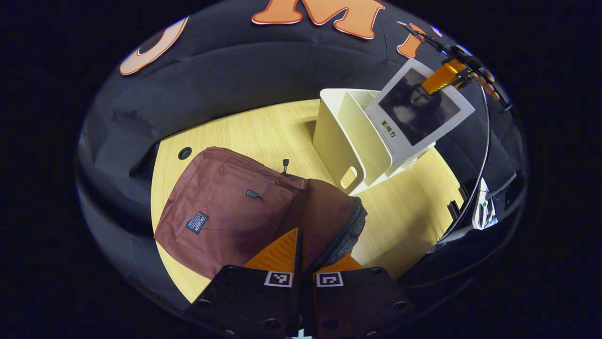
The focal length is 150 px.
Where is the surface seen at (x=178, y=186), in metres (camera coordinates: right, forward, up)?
(-0.258, 0.241, -0.035)

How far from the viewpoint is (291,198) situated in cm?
30.9

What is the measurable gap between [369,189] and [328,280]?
37.2cm

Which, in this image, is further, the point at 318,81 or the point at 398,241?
the point at 318,81

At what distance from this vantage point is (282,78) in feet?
1.202

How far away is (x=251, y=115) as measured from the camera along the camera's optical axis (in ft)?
1.574

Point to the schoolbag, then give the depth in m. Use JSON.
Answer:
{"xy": [244, 212], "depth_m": 0.274}

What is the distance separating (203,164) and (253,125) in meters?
0.242

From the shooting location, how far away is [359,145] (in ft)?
1.200

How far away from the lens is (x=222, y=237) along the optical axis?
0.779ft

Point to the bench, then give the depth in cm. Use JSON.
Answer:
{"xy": [263, 131], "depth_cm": 45.7}

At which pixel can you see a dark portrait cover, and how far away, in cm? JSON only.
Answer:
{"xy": [418, 110], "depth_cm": 20.3}

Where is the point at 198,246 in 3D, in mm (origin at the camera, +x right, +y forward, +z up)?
(-201, 211, -166)

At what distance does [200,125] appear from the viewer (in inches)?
16.99

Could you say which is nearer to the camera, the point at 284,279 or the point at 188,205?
the point at 284,279

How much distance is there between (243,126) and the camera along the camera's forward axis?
45.6 cm

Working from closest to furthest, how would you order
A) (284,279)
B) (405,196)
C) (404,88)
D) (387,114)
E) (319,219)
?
(284,279) < (319,219) < (404,88) < (387,114) < (405,196)

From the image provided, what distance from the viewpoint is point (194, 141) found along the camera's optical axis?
1.313 ft

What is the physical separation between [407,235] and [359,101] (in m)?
0.461

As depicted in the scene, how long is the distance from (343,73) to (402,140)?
0.345m
